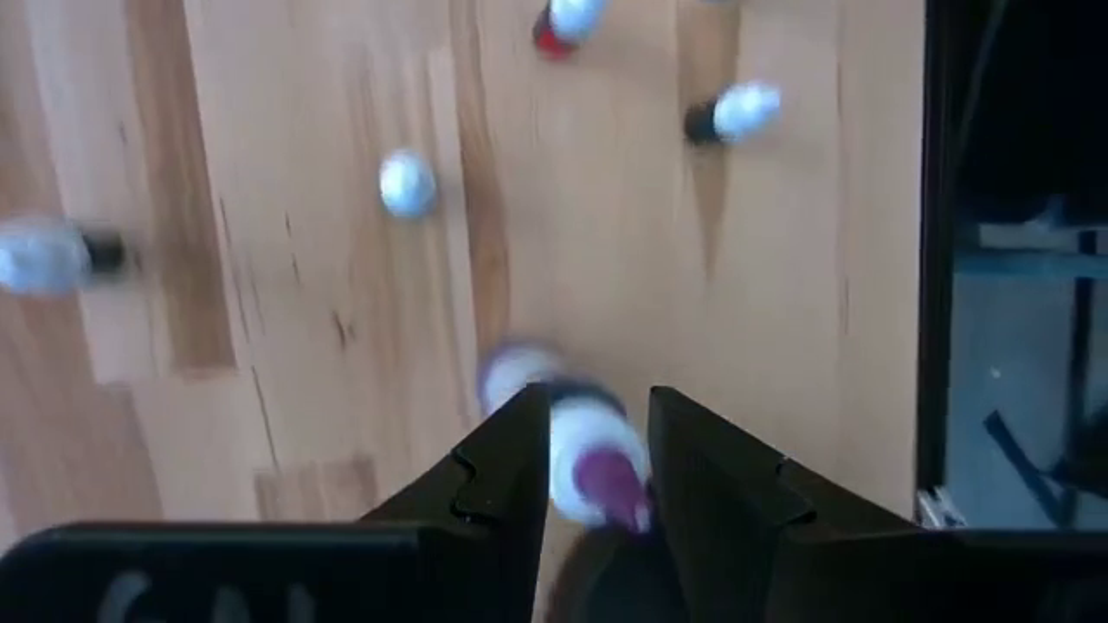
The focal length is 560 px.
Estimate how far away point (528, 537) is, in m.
0.073
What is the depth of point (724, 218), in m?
0.250
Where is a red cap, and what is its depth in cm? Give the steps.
Location: (606, 478)
Edge pixels: (595, 502), (638, 480)
Span in the image = √((638 − 595)² + (502 − 480)²) = 48 px
Physical span ≈ 1.1 cm
Depth = focal length × physical span ÷ span in the image = 560 × 1.1 ÷ 48 = 12.8 cm
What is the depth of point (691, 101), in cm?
23.8
